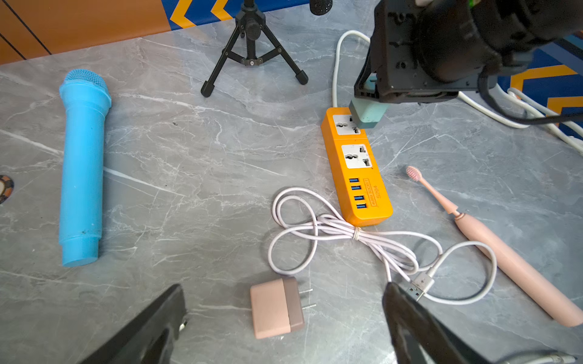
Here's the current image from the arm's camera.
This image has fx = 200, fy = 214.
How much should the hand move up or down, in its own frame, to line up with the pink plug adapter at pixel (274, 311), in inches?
The TCP, moving up or down in the end effector's frame to center on the pink plug adapter at pixel (274, 311), needs to go 3.8in down.
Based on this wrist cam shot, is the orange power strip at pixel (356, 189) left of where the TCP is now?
No.
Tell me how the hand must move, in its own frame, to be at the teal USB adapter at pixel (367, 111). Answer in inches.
In the end effector's frame, the offset from the fingertips to the teal USB adapter at pixel (367, 111) is 3.8in to the right, 1.8in up and 7.3in forward.
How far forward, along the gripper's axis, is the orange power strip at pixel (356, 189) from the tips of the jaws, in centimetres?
It's 15.1cm.
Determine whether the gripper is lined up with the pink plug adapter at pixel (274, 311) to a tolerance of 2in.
No.
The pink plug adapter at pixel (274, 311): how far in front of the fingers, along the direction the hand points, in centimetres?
Around 5.1cm to go.
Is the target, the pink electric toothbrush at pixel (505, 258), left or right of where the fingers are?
Pretty sure it's right.
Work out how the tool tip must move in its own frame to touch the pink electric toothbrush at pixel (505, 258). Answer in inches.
Shift 10.1in to the right, 3.9in down and 4.3in forward.
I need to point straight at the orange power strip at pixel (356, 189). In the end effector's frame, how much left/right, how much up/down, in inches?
The alignment correction needed for the orange power strip at pixel (356, 189) in the gripper's own frame is 3.4in to the right and 1.3in down.
